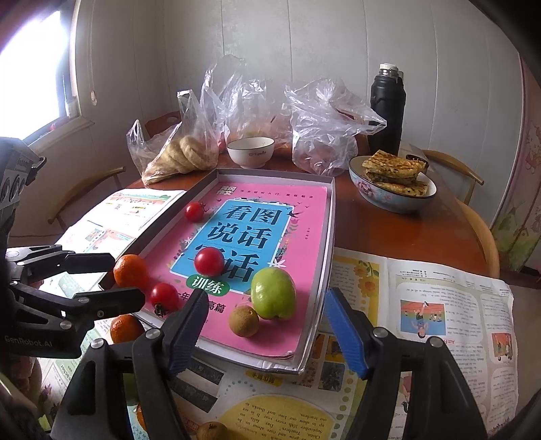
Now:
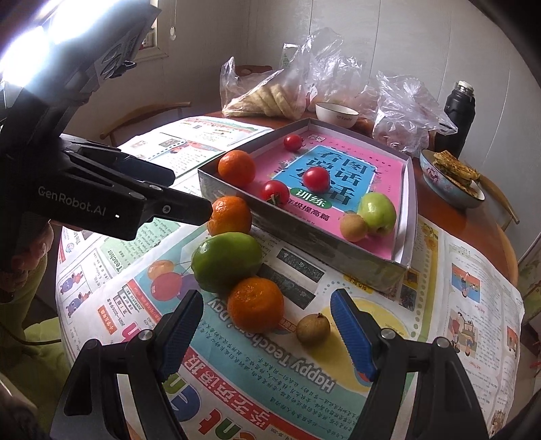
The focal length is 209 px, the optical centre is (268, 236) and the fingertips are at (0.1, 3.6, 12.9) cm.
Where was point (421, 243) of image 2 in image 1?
[353, 294]
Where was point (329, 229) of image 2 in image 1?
[217, 331]
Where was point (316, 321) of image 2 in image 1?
[207, 432]
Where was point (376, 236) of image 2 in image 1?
[279, 320]
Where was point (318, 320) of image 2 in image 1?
[209, 431]
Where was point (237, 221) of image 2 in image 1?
[129, 339]
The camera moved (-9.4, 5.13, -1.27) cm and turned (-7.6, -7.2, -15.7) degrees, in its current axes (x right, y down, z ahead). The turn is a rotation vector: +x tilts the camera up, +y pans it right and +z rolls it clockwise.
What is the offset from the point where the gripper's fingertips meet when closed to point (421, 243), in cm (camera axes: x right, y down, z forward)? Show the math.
Same point in image 1: (353, 294)
Lens distortion: too large to triangulate
Estimated depth ≈ 21.0 cm
Right of the camera ≈ 19.2 cm
Down from the camera ≈ 0.9 cm
From the fingertips = (right, down, depth) - fingertips = (19.2, 0.9, 21.0) - (0.1, 3.6, 12.9) = (19.1, -2.7, 8.1) cm
Between the fingers? no
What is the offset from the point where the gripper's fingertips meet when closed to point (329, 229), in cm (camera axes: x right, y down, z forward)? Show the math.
Same point in image 1: (217, 331)
Lens distortion: small
Without the rotation = (217, 331) rotated by (7.6, 7.2, 15.7) degrees = (227, 285)
Shift in x = 227 - 329 = -102 px
Pixels from centre = 227 - 268 = -41 px
Depth = (focal length × move right - pixels from centre × move ahead) / shift = (209 × (-9.4) - (-41) × (-1.27)) / (-102) = (-1964.6 - 52.07) / (-102) = -2016.67 / (-102) = 19.8 cm
Right of the camera ≈ 6.0 cm
Down from the camera ≈ -0.7 cm
From the fingertips = (right, down, depth) - fingertips = (6.0, -0.7, 19.8) - (0.1, 3.6, 12.9) = (5.9, -4.3, 6.9) cm
Between the fingers? no
